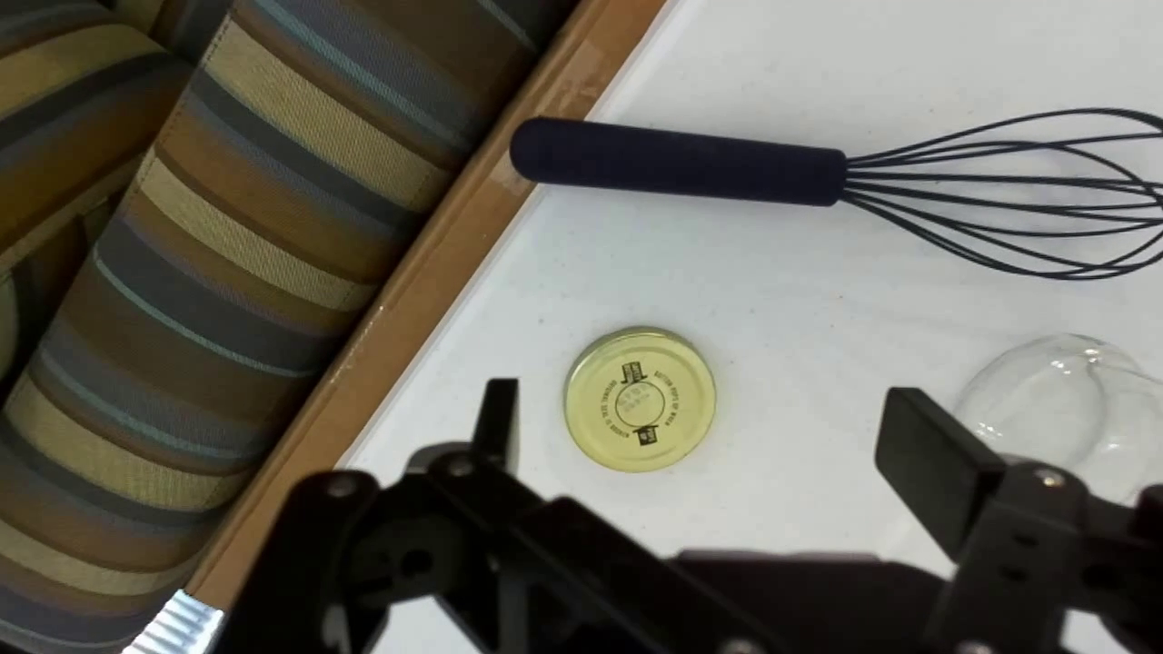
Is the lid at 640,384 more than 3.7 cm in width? Yes.
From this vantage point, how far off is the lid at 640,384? Somewhere near 28.1 cm.
